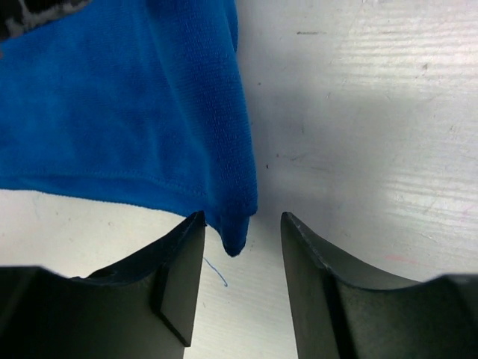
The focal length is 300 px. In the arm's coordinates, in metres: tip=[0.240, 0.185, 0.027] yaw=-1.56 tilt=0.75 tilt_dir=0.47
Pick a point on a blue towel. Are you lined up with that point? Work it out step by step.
Blue towel: pixel (123, 104)
Spot straight below the gripper: (242, 219)
Gap right in the image ≈ -0.077 m
Gap up in the image ≈ 0.059 m
Image right, in the arm's axes = (cos(yaw), sin(yaw)) = (cos(-1.56), sin(-1.56)) = (0.011, -1.000)
Image up, in the arm's axes = (-sin(yaw), cos(yaw)) = (1.000, 0.011)
Move = gap right × image right + gap up × image up = -0.077 × (0.011, -1.000) + 0.059 × (1.000, 0.011) = (0.058, 0.078) m
Goal = tip + move = (0.240, 0.185) + (0.058, 0.078) = (0.298, 0.263) m
Length of the move = √(0.058² + 0.078²) = 0.097 m
Lined up (within 0.02 m)? 0.097 ≥ 0.02, so no
